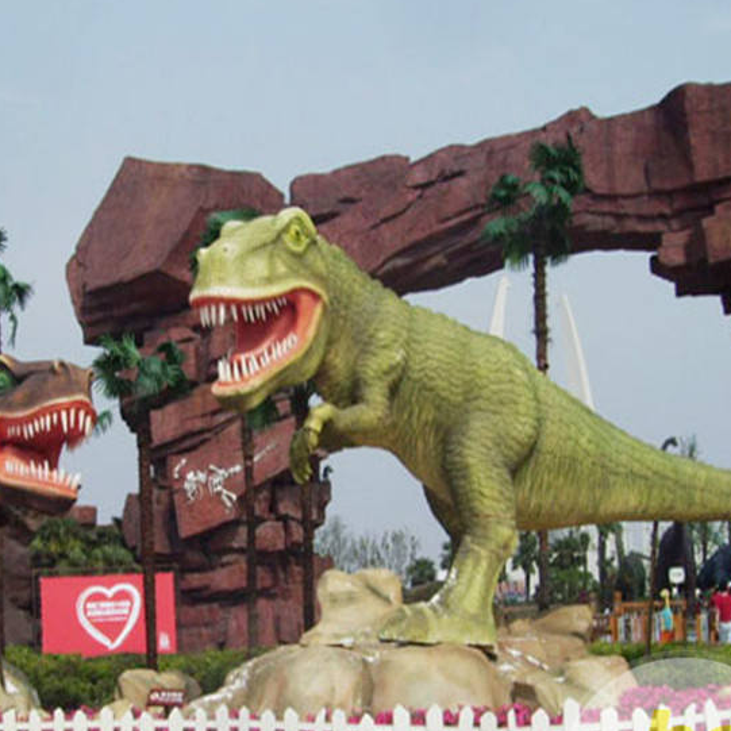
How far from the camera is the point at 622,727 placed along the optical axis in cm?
740

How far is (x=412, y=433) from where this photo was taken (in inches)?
384

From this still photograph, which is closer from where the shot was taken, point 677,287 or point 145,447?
point 145,447

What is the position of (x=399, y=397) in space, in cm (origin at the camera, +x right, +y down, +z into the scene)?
(25, 24, 968)

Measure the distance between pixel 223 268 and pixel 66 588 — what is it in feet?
42.6

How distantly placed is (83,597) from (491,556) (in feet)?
41.8

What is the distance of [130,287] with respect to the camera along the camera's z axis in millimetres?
26939

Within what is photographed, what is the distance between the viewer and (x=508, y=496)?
378 inches

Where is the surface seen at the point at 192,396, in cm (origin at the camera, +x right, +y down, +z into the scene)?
(-357, 64, 2716)

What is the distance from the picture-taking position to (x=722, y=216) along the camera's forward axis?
75.3ft

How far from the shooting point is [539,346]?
59.8 ft

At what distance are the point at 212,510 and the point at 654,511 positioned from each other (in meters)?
16.5

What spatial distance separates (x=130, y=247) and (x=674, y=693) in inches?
785

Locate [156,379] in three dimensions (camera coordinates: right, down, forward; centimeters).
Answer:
(-306, 20, 1920)

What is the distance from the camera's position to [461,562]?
9.47 meters

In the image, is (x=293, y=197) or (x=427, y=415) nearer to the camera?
(x=427, y=415)

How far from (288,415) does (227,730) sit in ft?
62.4

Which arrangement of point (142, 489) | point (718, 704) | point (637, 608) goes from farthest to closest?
1. point (637, 608)
2. point (142, 489)
3. point (718, 704)

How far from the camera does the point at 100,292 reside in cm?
2747

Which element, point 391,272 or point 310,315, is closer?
point 310,315

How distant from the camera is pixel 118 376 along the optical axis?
61.9 ft

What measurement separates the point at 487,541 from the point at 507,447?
70 cm

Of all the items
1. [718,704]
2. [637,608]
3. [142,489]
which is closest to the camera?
[718,704]
